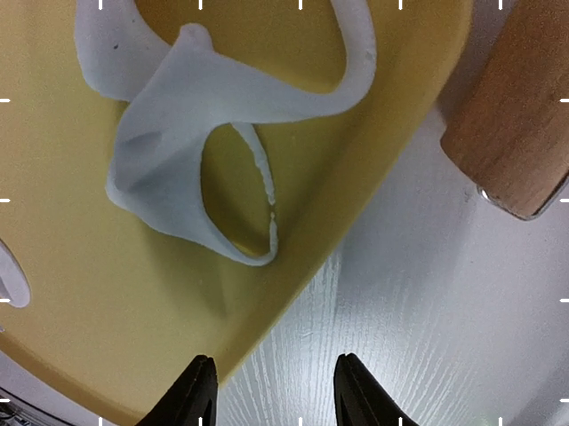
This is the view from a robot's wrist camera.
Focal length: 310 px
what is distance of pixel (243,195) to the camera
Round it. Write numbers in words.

Nine centimetres

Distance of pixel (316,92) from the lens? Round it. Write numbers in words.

Seven centimetres

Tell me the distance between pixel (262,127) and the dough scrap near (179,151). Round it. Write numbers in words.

Two centimetres

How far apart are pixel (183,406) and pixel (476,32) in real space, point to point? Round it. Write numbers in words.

Twelve centimetres

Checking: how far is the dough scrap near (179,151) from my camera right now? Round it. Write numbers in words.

Seven centimetres

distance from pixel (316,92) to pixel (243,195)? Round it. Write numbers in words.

Three centimetres

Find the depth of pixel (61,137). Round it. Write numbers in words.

Eight centimetres

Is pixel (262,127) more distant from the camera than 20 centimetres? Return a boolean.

False

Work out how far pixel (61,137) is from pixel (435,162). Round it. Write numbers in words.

Twelve centimetres

